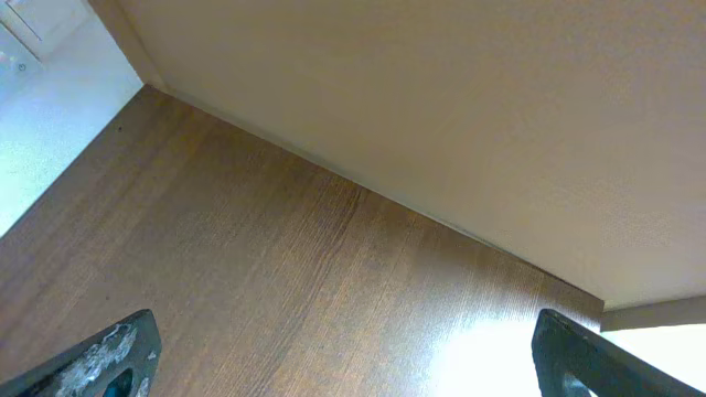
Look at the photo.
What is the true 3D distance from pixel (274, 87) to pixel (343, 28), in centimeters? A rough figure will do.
16 cm
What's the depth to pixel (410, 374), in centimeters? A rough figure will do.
46 cm
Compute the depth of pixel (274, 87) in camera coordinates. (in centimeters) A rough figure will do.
44 cm
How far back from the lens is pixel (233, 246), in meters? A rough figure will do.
0.51 m
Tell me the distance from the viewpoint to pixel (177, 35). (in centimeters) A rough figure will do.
44 cm
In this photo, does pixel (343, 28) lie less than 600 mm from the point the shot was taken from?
yes
